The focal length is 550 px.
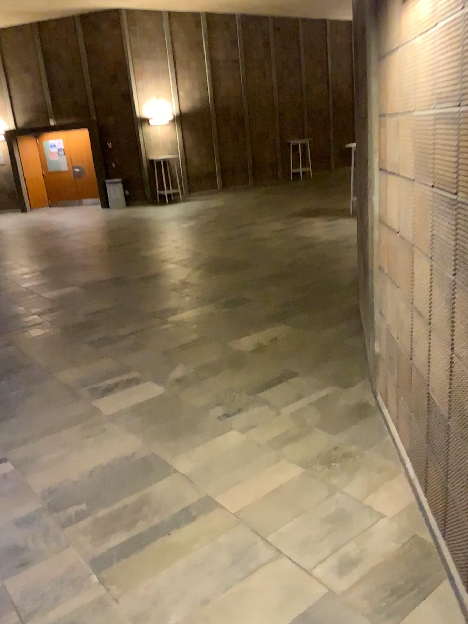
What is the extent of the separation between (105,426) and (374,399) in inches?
62.8

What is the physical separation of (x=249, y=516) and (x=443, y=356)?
1.10 metres

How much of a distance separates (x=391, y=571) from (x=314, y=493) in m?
0.54

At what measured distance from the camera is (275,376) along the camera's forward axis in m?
3.72

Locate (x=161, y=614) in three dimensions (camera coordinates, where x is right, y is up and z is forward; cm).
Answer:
(-25, -106, 191)

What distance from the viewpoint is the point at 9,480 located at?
279 cm

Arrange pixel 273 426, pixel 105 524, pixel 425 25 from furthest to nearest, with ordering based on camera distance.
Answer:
pixel 273 426
pixel 105 524
pixel 425 25

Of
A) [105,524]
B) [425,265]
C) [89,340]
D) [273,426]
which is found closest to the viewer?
[425,265]

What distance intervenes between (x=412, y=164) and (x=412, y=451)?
3.63 feet

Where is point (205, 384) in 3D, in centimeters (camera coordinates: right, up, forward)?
(-19, -49, 371)

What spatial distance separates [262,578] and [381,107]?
2.06m

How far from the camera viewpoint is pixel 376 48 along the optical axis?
8.69ft

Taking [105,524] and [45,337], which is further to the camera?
[45,337]

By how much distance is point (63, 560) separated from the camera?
7.24 ft

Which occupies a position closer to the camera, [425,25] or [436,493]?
[425,25]

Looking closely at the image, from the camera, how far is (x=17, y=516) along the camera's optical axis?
2.50 m

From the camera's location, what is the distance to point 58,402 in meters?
3.61

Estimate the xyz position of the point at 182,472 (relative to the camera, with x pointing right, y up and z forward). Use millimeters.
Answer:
(-257, -802, 2742)

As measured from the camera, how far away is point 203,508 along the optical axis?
2.45 m

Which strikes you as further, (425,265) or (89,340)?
(89,340)

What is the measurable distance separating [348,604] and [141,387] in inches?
86.0

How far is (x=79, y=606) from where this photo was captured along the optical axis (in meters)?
1.97

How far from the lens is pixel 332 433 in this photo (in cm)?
295
